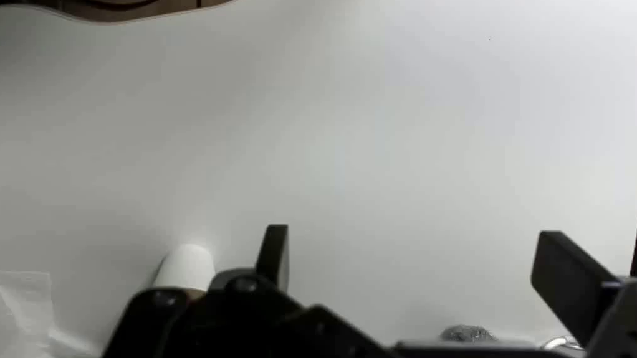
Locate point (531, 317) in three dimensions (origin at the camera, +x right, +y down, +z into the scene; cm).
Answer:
(34.8, 22.7, 73.5)

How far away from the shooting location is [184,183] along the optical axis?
53.2 centimetres

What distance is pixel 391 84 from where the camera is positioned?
1.772ft

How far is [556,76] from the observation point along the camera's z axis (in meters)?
0.58

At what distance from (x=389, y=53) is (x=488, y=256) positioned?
0.34m

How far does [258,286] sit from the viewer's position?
11.4cm

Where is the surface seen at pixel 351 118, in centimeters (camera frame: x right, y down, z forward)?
(3.9, -7.2, 54.5)

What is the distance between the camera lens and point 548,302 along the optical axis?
148mm

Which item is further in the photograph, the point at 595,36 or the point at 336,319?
the point at 595,36

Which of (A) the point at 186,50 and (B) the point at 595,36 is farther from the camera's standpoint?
(B) the point at 595,36

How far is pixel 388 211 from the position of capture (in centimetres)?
60.4

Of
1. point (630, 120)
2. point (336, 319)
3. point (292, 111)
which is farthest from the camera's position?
point (630, 120)

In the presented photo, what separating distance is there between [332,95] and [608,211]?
18.71 inches

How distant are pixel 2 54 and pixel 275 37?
0.860 ft

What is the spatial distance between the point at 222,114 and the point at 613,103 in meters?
0.52

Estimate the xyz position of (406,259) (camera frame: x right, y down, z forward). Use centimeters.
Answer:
(12.5, 11.4, 64.0)

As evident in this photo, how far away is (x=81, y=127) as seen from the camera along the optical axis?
48.6 centimetres

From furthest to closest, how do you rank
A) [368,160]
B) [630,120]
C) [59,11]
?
[630,120]
[368,160]
[59,11]

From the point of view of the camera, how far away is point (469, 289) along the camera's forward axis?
68.6 centimetres

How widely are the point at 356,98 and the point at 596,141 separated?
1.179 feet

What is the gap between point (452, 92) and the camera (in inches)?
22.03

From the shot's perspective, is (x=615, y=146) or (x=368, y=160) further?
(x=615, y=146)

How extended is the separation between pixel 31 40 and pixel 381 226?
44.1 centimetres
